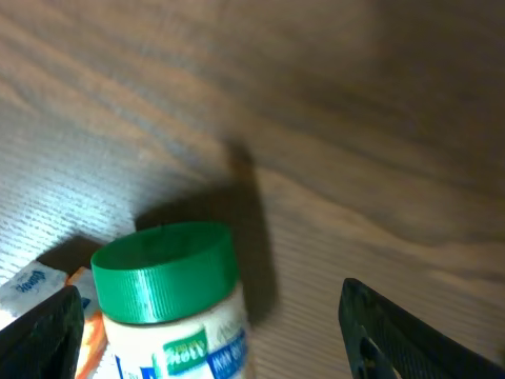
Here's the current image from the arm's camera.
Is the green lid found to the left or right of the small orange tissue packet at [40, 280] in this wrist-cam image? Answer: right
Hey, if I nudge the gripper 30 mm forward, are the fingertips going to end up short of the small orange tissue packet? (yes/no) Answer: yes
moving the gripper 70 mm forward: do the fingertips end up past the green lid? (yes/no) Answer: yes
